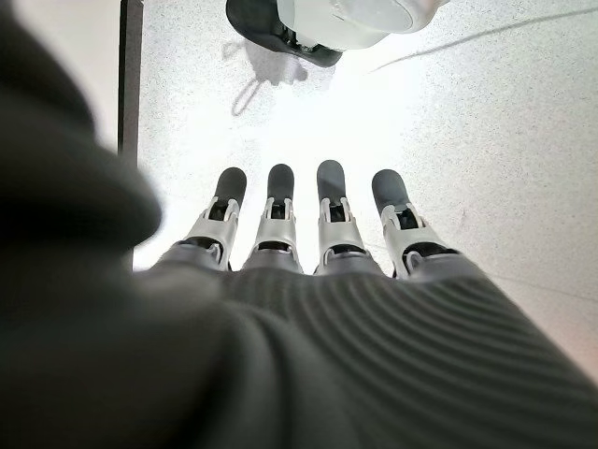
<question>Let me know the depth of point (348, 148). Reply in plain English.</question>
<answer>The distance from the camera to point (348, 148) is 41.0 centimetres.</answer>
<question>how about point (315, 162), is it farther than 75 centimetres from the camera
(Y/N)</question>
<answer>N</answer>
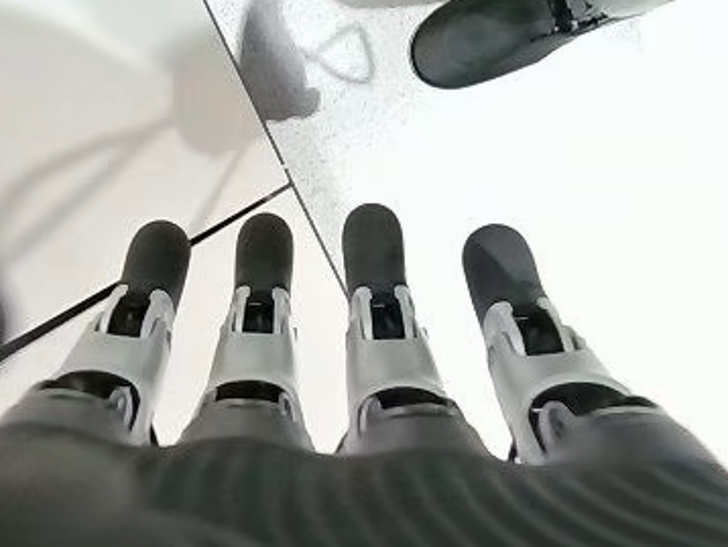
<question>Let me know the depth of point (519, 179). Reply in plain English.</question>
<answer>The distance from the camera to point (519, 179) is 45.0 centimetres.</answer>
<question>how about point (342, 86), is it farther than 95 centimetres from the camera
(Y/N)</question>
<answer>N</answer>
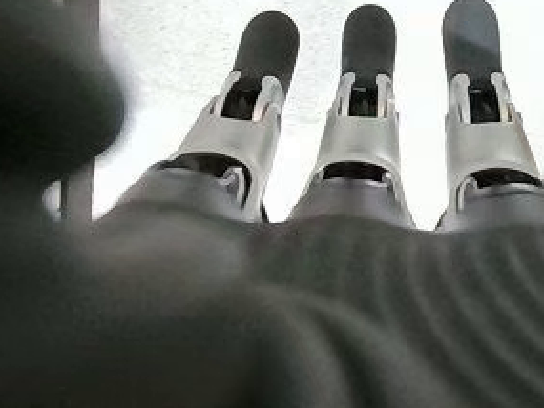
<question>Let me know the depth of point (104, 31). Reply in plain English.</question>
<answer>The distance from the camera to point (104, 31) is 47.1 centimetres.</answer>
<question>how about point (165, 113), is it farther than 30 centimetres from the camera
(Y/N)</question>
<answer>Y</answer>
